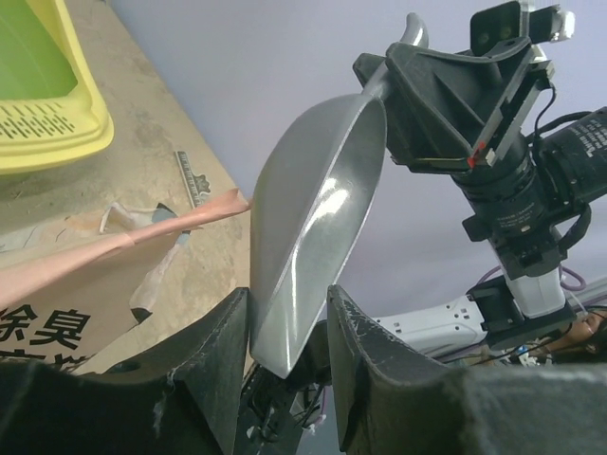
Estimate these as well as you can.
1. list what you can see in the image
A grey scoop, a robot arm with a black gripper, dark gripper fingers at the bottom edge, a yellow and green container, and a plastic bag with black printed characters.
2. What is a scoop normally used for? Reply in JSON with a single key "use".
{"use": "picking up and moving loose material"}
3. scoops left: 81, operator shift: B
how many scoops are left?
81 scoops
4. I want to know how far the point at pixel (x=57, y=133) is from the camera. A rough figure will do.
Depth: 37 centimetres.
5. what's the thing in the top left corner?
It's a yellow plastic container with a green inside, only partly in view.
